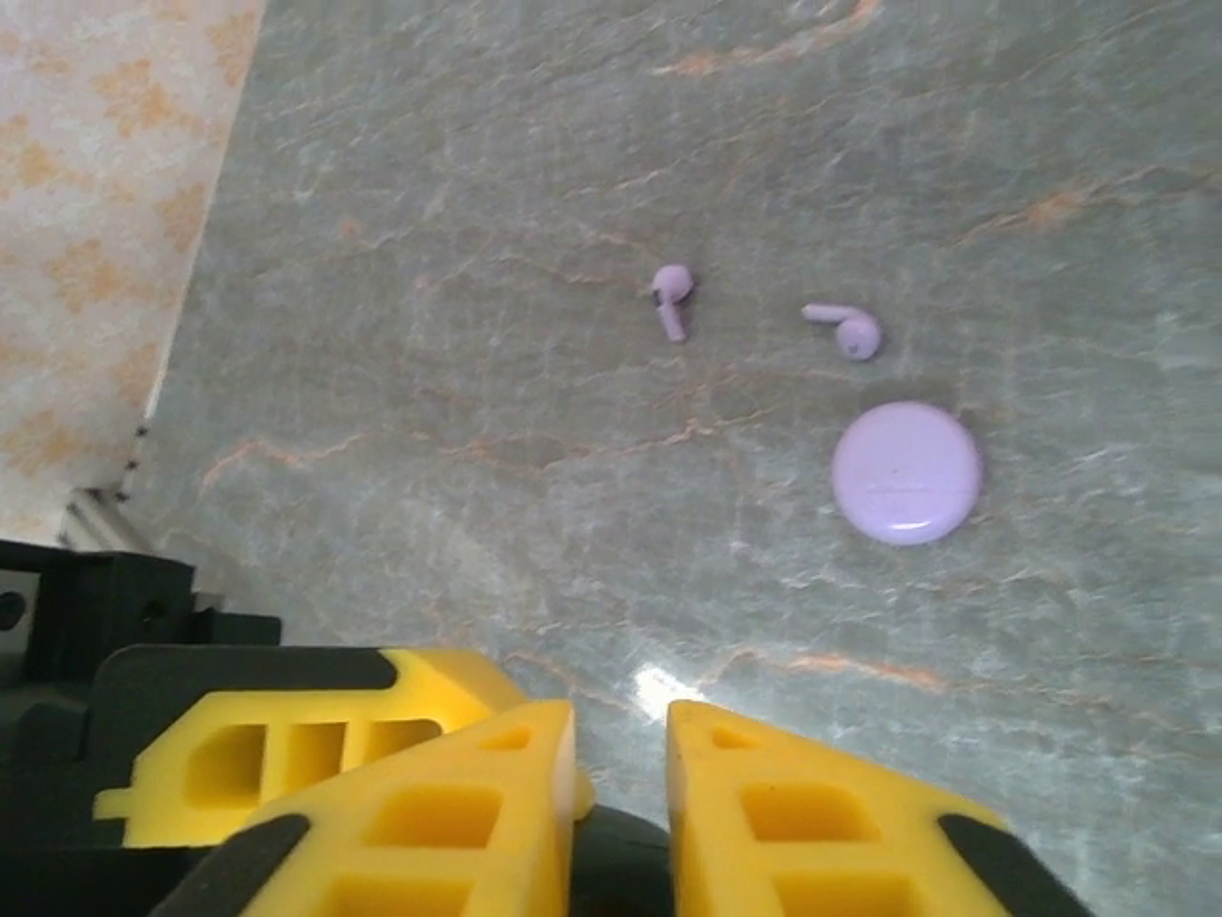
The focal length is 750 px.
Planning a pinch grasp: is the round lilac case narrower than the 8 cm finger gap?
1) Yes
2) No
1)
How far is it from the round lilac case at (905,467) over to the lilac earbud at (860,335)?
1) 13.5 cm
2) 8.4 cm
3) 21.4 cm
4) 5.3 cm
4)
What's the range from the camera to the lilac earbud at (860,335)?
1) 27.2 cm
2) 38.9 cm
1)
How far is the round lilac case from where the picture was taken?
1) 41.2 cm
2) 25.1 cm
2)
